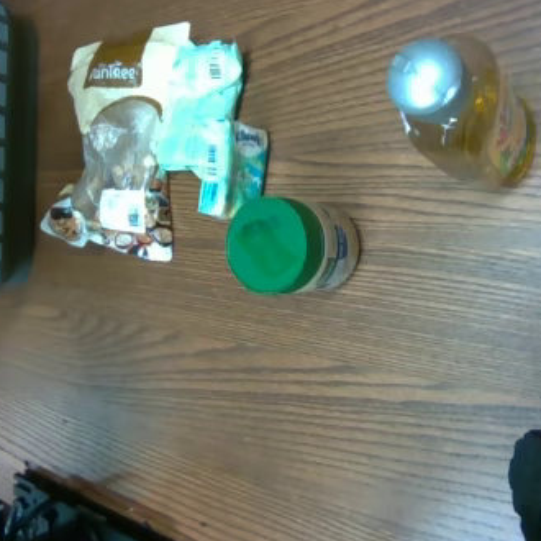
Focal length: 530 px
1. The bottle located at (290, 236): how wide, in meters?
0.061 m
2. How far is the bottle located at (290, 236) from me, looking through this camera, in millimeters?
344 mm
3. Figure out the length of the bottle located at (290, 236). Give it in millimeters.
97 mm
